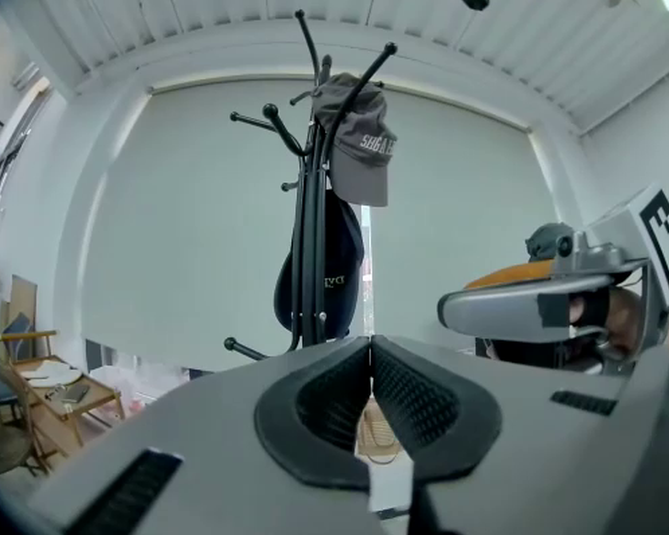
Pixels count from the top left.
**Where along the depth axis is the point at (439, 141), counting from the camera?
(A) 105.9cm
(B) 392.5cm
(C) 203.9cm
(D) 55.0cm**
(A) 105.9cm

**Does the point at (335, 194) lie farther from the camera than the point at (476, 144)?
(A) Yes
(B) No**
(B) No

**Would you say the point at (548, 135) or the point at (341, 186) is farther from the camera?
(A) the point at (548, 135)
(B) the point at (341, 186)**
(A) the point at (548, 135)

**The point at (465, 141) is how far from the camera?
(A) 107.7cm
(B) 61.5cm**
(A) 107.7cm

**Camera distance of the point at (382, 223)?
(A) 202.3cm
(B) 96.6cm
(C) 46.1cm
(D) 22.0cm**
(B) 96.6cm

